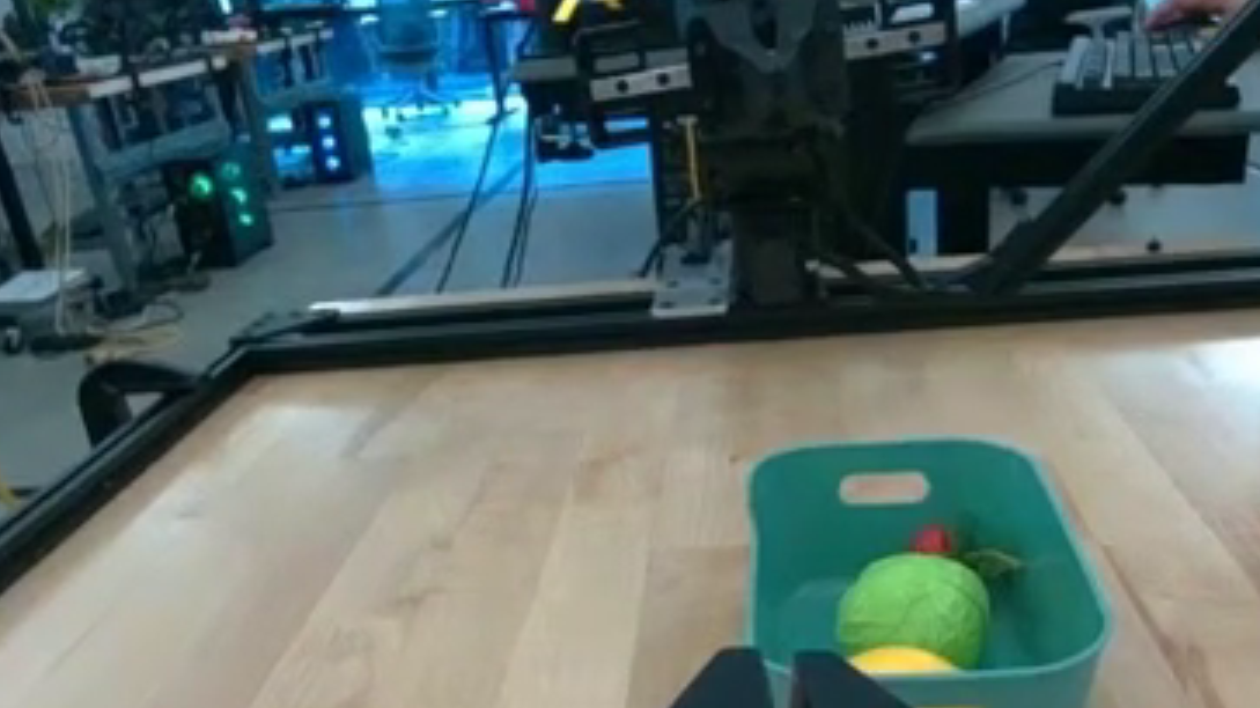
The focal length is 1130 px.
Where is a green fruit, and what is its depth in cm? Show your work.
Position in the image: (918, 602)
Opposite edges: (846, 599), (988, 616)
Span in the image = √((988 - 846)² + (616 - 599)²) = 143 px
True span ≈ 4.6 cm
Distance from the camera = focal length · true span / span in the image = 1130 · 4.6 / 143 = 36.3 cm
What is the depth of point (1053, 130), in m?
1.012
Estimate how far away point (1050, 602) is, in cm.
37.0
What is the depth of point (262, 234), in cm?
490.7
